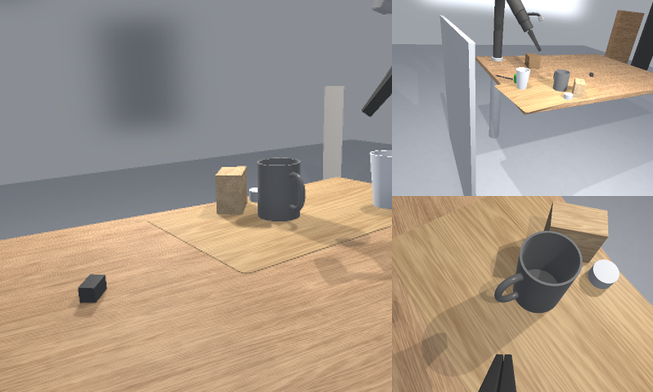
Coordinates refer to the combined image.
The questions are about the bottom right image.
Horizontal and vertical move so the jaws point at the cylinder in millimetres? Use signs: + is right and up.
(+142, +22)

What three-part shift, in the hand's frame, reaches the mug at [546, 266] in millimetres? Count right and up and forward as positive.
(+49, +35, +236)

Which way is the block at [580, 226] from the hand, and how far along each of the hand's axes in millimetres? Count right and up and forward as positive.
(+95, +95, +216)

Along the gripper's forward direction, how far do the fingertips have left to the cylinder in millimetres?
237

